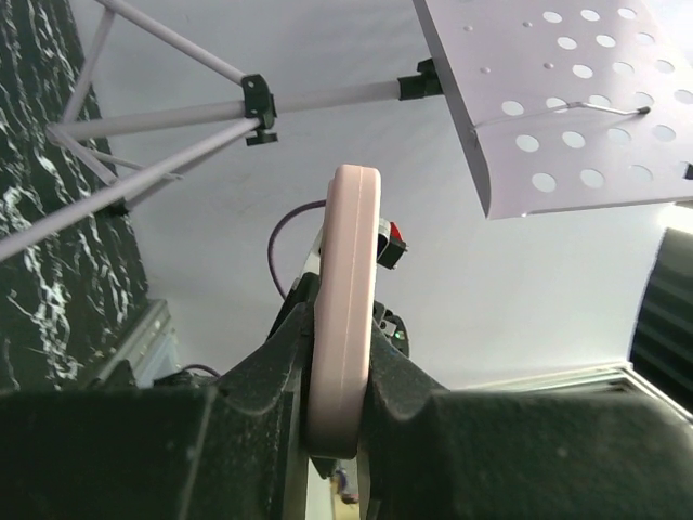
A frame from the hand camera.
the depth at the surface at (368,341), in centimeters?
That's 9.1 centimeters.
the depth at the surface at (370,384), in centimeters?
That's 8.3 centimeters.
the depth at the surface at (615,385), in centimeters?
That's 89.5 centimeters.
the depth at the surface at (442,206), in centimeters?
That's 74.0 centimeters.
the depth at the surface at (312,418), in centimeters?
That's 8.5 centimeters.
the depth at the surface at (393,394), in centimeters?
That's 7.3 centimeters.
